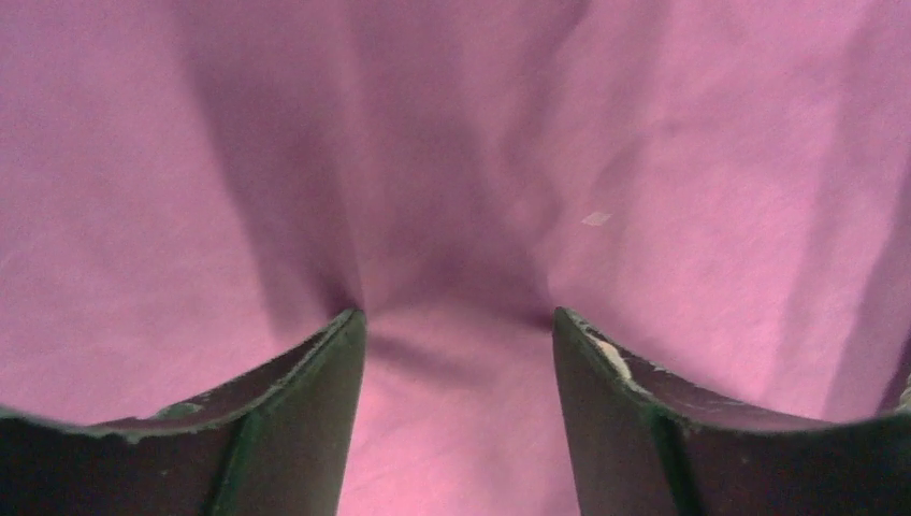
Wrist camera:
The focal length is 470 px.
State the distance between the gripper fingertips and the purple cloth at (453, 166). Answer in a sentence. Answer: From the end effector fingertips to the purple cloth at (453, 166) it is 5 centimetres.
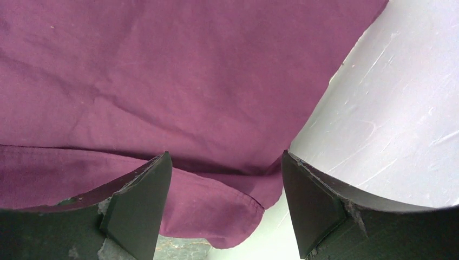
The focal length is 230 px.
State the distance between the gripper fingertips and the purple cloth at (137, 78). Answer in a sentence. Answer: From the end effector fingertips to the purple cloth at (137, 78) it is 13 centimetres.
